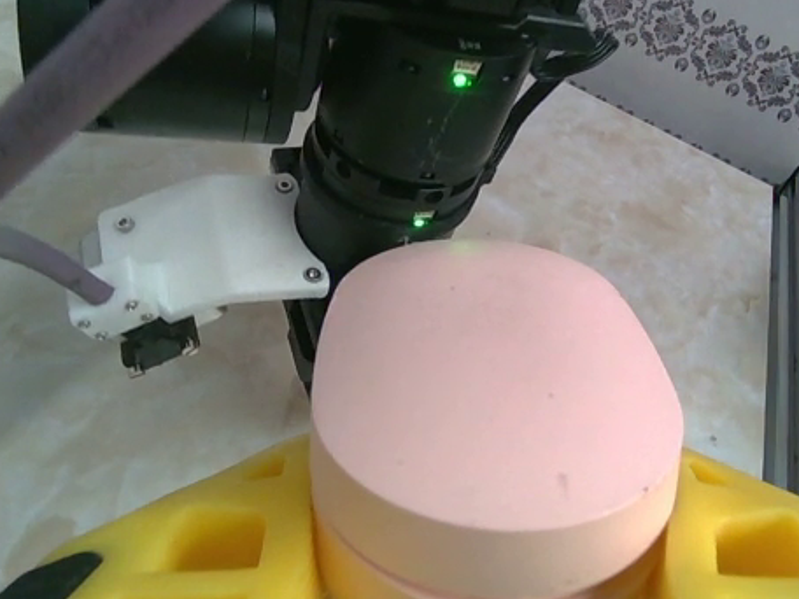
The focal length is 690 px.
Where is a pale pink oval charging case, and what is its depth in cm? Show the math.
Pixel: (498, 419)
Edges: (312, 446), (680, 439)
Size in the image = sqrt((680 - 312)^2 + (446 - 439)^2) = 368 px
Physical size: about 3.7 cm
Depth = focal length * physical size / size in the image = 690 * 3.7 / 368 = 6.9 cm
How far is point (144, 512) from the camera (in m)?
0.07
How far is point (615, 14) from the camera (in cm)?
72.5
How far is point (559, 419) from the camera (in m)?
0.07
